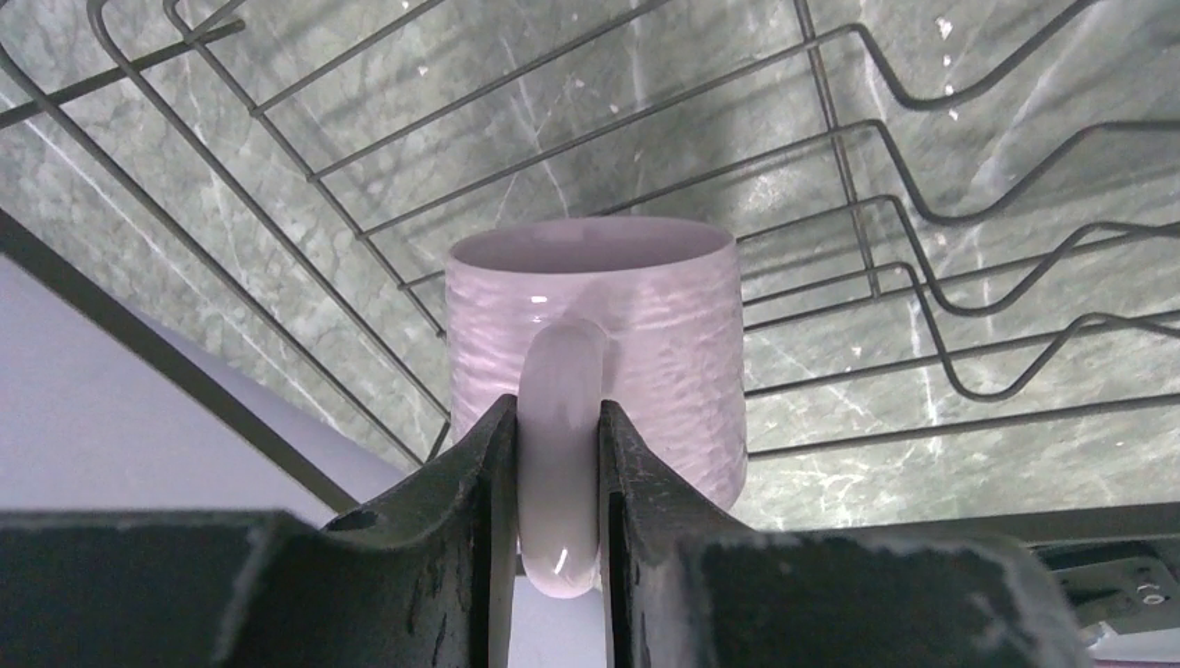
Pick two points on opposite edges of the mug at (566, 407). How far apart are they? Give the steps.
Real span ≈ 9.2 cm
Endpoints: (451, 413), (743, 399)
Span in the image = √((743 - 451)² + (413 - 399)²) = 292 px
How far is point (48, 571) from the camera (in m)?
0.03
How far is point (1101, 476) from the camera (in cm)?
31.7
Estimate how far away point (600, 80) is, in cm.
22.0
